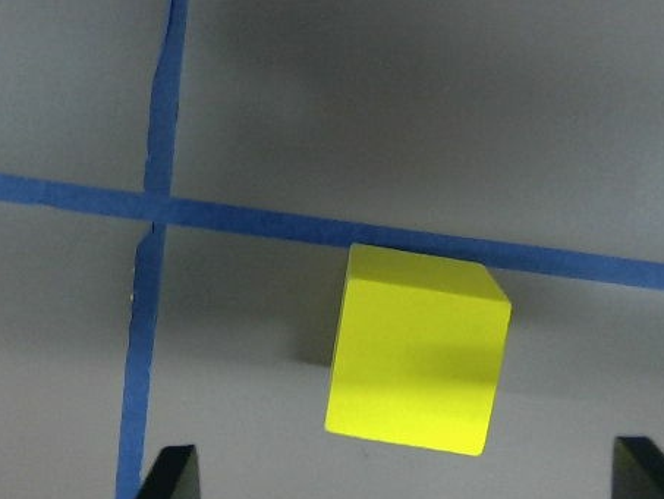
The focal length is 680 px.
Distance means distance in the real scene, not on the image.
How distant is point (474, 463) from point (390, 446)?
0.030m

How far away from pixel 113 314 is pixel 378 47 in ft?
0.422

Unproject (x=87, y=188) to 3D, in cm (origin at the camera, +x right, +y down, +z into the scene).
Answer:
(-8.3, -2.1, 23.2)

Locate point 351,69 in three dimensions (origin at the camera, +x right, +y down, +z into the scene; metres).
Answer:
(0.006, -0.059, 0.221)

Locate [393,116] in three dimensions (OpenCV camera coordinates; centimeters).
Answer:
(2.0, -4.4, 22.3)

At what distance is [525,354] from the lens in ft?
0.773

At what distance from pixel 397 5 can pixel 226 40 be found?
0.188 ft

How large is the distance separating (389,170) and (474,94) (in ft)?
0.123

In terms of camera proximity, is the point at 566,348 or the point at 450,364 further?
the point at 566,348

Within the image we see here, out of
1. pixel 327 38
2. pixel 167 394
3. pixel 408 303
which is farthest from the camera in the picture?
pixel 167 394

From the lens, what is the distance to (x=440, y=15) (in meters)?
0.216

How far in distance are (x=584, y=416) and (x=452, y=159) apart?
3.99 inches

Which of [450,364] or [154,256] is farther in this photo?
[154,256]

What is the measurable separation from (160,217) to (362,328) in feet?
0.281

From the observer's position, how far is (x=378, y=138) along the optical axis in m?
0.225

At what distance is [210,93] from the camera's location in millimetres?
224

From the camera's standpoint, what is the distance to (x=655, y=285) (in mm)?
230

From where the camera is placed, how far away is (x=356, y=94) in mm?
222

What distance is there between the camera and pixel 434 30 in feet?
0.714

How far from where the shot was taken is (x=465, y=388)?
19.3 cm

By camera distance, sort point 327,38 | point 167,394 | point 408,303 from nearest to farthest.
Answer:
point 408,303, point 327,38, point 167,394

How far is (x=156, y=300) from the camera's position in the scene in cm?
23.8

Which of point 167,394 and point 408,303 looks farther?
point 167,394
